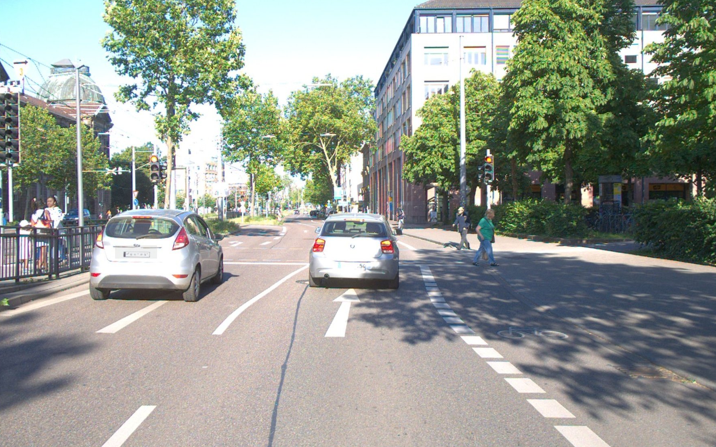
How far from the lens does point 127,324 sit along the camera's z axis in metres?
8.71

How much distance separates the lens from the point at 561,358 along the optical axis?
713 cm

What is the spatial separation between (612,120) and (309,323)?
2260 cm

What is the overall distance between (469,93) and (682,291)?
113ft

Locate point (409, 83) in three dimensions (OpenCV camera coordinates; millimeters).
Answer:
(5346, -13871, 67448)

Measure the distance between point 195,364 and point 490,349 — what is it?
128 inches

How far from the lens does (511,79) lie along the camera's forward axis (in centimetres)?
2939

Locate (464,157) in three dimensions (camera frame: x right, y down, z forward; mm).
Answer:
(6757, -3986, 41460)

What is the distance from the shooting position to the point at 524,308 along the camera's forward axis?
416 inches

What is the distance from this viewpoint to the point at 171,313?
9576 millimetres

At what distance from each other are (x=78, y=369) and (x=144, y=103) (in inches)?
911

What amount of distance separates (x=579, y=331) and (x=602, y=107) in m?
23.1

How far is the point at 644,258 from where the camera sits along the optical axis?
1865 centimetres

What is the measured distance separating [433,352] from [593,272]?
30.6 feet

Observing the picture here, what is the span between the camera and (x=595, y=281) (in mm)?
13585

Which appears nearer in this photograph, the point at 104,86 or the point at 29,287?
the point at 29,287

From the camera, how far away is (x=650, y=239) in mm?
20417

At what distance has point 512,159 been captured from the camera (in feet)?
123

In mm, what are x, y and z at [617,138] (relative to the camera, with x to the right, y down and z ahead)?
(11003, -3414, 27644)

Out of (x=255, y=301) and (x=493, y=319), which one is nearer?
(x=493, y=319)

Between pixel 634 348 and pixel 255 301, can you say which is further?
pixel 255 301

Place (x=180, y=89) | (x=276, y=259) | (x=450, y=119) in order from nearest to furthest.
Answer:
(x=276, y=259) < (x=180, y=89) < (x=450, y=119)

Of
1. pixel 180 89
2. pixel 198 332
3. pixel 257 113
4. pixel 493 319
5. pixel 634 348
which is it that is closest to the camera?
pixel 634 348
